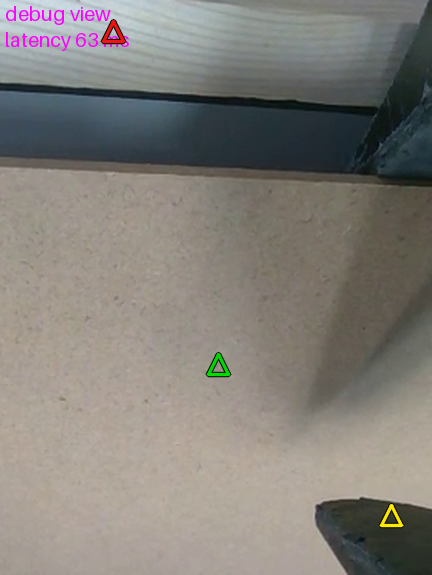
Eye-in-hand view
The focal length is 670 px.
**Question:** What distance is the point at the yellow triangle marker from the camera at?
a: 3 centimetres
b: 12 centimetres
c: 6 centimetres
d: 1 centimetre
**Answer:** b

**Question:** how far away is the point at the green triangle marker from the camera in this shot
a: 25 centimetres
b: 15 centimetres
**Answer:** b

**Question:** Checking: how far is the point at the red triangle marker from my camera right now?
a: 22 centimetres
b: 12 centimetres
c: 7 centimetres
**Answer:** b

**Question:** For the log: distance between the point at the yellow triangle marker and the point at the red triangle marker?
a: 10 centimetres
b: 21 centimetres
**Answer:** a

